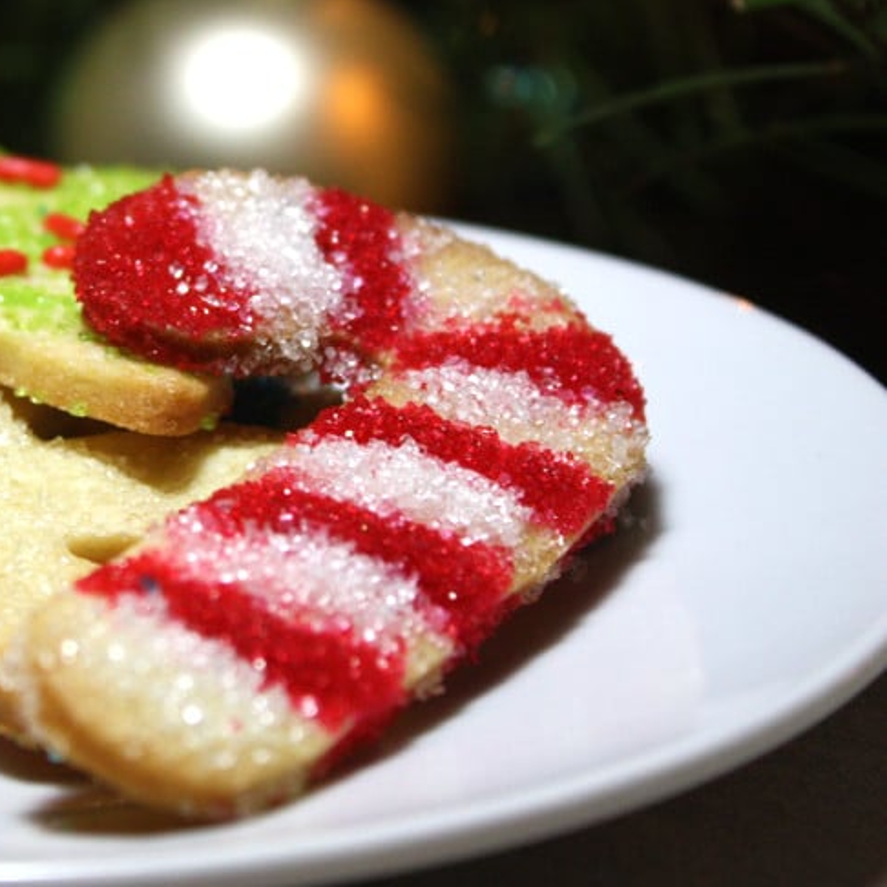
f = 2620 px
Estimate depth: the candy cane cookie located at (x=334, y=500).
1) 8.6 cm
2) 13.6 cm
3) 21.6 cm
3
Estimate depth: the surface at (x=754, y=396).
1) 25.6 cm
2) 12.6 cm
1
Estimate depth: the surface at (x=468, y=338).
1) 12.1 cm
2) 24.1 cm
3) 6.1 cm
2
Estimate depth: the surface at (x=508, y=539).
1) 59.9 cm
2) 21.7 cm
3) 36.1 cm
2
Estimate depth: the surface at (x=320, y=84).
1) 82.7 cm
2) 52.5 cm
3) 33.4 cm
3
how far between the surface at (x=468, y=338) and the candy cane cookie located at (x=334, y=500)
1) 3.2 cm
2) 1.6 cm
1
